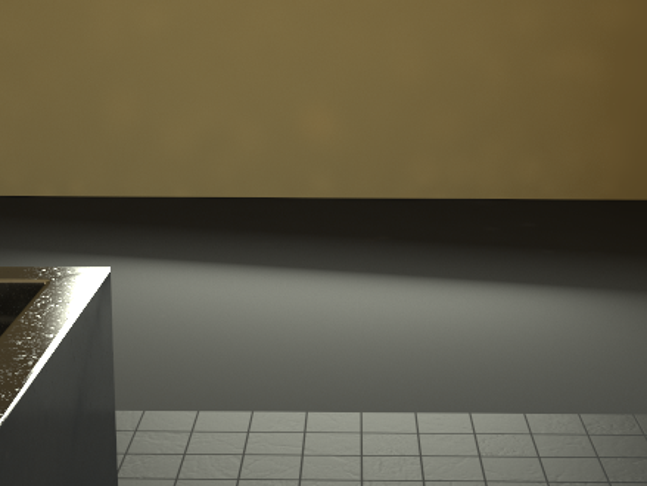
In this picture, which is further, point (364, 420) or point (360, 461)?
point (364, 420)

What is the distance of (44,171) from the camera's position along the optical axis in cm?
660

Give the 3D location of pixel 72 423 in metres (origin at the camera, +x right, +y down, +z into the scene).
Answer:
(-0.40, 0.29, 2.10)

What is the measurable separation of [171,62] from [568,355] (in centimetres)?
299

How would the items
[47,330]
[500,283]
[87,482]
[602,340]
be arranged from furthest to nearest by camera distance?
[500,283]
[602,340]
[87,482]
[47,330]

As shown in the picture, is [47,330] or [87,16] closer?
[47,330]

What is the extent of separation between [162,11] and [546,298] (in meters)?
2.60

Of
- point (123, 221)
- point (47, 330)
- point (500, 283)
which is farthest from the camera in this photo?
point (123, 221)

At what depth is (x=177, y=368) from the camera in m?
4.10

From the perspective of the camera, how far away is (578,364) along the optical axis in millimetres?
4142

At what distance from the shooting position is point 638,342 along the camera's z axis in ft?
14.3

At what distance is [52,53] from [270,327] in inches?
101

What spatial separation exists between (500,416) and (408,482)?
529mm

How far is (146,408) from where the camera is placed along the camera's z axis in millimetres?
3777

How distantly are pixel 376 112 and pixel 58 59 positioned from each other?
5.24 feet

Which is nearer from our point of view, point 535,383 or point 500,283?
point 535,383

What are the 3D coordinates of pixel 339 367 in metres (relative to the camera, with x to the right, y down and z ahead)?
(0.05, 0.39, 4.12)

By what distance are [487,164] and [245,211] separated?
1244 mm

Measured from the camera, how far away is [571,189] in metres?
6.55

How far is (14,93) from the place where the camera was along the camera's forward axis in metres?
6.51

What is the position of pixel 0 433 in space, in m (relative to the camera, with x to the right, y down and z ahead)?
(-0.41, 0.24, 1.67)

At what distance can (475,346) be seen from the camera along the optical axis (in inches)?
170

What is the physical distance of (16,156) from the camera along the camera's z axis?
6.59 metres
